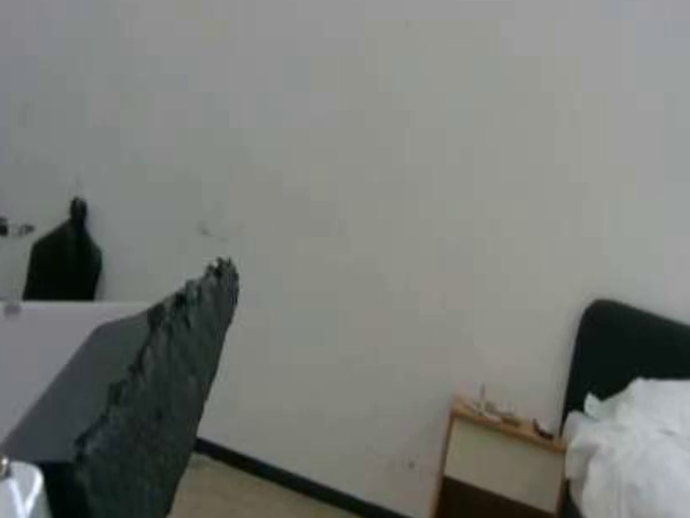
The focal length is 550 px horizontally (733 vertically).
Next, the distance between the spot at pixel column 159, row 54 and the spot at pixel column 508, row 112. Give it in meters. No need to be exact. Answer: 1.40 meters.
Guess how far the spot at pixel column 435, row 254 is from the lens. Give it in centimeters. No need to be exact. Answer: 209 centimeters.
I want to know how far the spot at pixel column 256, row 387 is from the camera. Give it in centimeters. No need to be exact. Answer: 222 centimeters.
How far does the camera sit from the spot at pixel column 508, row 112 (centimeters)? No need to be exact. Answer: 203 centimeters.
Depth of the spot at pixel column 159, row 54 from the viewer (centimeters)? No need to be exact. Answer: 236 centimeters.
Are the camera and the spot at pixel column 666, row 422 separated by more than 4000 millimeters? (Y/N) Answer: N.
